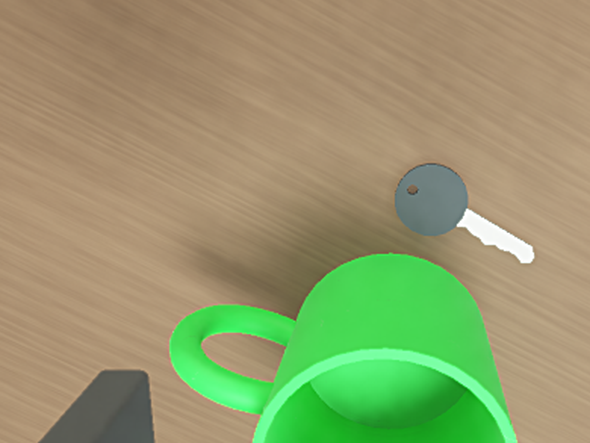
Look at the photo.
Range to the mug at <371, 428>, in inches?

Around 11.1 in.

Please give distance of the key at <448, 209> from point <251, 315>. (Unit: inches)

I'd say 3.2 in.

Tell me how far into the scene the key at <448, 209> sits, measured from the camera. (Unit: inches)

It's about 10.0 in away.

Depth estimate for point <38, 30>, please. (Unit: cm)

Point <38, 30> sits about 26.4 cm away.

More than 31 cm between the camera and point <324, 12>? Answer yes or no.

no

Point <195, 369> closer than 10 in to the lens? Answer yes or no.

yes

